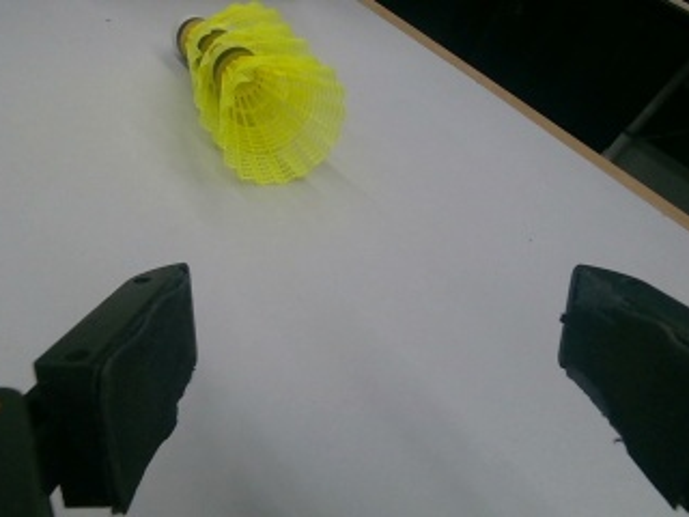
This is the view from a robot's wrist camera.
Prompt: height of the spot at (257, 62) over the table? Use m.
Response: It's 0.048 meters up.

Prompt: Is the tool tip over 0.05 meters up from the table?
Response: Yes

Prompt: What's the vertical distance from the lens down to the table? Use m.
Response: The camera is at 0.143 meters.

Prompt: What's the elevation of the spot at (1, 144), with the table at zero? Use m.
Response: It's 0.000 meters up.

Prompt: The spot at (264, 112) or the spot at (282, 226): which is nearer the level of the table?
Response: The spot at (282, 226) is lower.

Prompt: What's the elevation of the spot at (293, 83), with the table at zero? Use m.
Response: It's 0.042 meters up.

